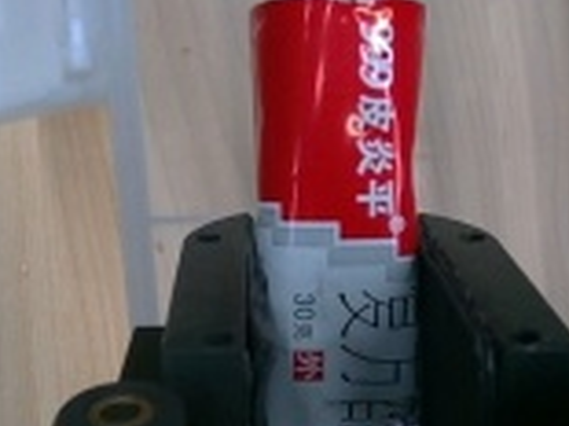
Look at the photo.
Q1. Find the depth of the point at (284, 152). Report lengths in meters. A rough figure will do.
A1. 0.09 meters.

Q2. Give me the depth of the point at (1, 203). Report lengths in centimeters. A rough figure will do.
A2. 24 centimeters.

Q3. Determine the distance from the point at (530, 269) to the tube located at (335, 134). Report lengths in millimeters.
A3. 202 millimeters.

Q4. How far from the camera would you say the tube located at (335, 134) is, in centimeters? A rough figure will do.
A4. 9 centimeters.

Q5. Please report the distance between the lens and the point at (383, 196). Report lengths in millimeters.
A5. 93 millimeters.

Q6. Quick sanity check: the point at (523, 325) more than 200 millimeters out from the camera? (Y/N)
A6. N.

